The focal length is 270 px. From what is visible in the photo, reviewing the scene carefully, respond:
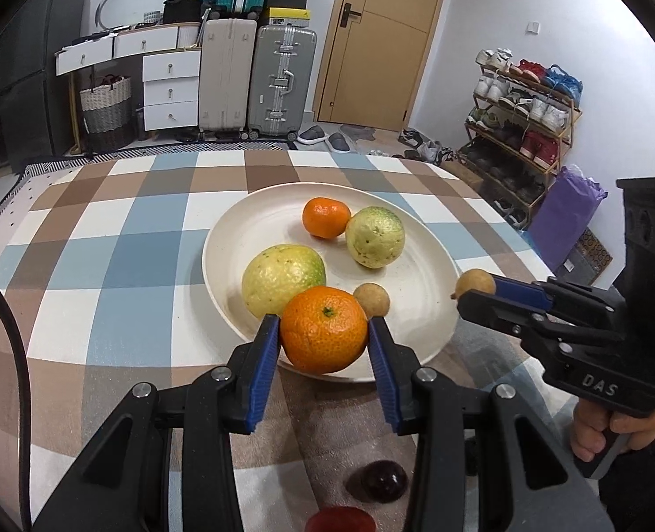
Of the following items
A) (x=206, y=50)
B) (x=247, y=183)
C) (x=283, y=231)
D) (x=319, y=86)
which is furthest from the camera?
(x=319, y=86)

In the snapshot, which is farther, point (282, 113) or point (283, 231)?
point (282, 113)

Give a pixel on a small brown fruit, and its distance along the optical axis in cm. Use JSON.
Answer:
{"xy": [372, 300], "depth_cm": 19.6}

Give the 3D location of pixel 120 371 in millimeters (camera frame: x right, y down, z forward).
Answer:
(-144, 76, 139)

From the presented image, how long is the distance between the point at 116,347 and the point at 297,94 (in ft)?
6.46

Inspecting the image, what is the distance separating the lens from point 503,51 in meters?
1.12

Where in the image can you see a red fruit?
[340, 527]

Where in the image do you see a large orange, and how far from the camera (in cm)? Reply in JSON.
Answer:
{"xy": [323, 329], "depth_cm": 12.1}

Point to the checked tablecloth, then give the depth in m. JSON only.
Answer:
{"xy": [109, 262], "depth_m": 0.198}

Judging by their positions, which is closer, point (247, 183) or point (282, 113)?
point (247, 183)

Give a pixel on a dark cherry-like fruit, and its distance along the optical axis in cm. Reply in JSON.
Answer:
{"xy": [383, 481], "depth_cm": 11.3}

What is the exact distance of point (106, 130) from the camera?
1.23 meters

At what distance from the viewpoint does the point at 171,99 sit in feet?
4.44

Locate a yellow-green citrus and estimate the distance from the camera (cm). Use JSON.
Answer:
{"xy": [282, 279], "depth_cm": 16.3}

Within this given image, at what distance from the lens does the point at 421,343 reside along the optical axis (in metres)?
0.20

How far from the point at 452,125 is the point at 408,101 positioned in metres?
0.72

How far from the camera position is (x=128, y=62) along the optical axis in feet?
3.52

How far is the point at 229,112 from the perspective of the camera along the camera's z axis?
5.215ft

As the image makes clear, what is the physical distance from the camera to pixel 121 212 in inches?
9.78

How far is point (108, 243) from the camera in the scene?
0.21 metres

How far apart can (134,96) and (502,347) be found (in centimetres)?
228.9

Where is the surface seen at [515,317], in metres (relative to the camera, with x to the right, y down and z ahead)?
(0.109, 0.031, 0.128)

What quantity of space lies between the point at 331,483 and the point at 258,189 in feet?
1.05
